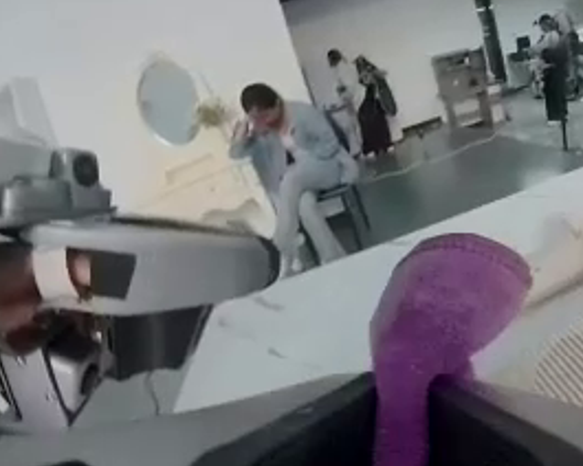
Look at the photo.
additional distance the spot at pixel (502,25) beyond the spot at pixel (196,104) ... 1.61 meters.
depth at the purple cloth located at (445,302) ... 0.10 meters.
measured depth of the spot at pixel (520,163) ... 2.42 meters.
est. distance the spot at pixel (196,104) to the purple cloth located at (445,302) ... 2.41 meters.
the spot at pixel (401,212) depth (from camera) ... 2.51 meters.
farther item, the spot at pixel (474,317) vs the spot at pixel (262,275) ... The spot at pixel (262,275).
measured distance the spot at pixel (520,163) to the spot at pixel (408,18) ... 3.06 meters.
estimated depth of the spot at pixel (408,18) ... 4.06 meters.
